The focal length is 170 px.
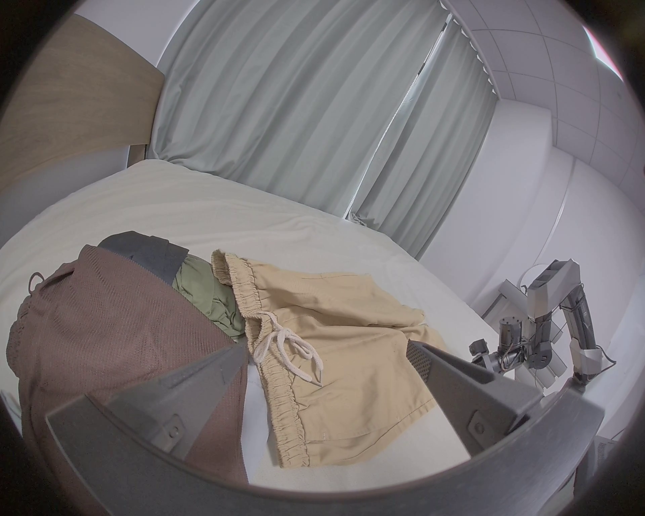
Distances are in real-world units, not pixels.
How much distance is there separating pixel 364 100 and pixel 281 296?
135.0 cm

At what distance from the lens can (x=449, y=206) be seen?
1820 mm

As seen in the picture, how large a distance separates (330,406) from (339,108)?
4.424 feet

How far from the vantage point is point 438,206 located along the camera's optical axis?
174.3cm

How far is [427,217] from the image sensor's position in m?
1.729

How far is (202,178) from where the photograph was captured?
0.705 meters

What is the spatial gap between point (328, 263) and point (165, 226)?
17.11 inches

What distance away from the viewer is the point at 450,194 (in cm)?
169.5

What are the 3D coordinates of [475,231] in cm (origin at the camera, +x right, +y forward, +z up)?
(175.4, 158.8, 31.1)

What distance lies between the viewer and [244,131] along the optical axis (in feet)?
2.574

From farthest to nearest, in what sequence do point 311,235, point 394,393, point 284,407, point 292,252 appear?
1. point 311,235
2. point 292,252
3. point 394,393
4. point 284,407

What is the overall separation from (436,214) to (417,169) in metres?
0.681

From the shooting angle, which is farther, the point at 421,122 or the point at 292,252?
the point at 421,122

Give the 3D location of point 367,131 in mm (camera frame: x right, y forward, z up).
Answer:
(316, 1045, 901)

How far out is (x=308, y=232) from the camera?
0.694m

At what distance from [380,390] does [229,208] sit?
0.641 metres

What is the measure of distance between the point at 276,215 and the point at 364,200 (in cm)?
93.6

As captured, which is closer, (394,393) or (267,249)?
(394,393)

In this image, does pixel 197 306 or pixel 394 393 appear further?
pixel 394 393

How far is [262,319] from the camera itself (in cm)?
19.2

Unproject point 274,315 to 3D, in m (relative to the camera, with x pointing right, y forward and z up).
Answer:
(-0.061, 0.212, -0.073)

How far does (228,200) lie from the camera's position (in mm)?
608

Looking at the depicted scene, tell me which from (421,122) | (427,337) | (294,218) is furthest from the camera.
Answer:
(421,122)
